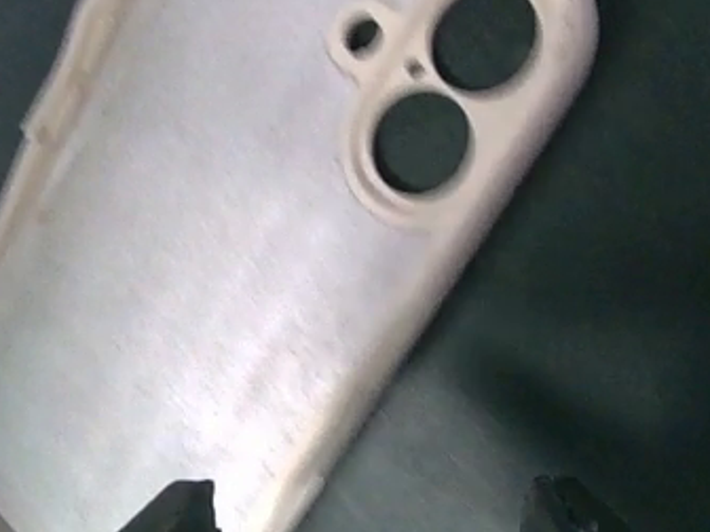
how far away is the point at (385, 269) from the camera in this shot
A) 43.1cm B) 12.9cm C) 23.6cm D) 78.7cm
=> B
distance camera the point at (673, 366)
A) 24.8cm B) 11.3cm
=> B
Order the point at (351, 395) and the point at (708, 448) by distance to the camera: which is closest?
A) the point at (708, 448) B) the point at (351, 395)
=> A
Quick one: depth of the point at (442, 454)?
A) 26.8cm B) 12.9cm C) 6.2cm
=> B
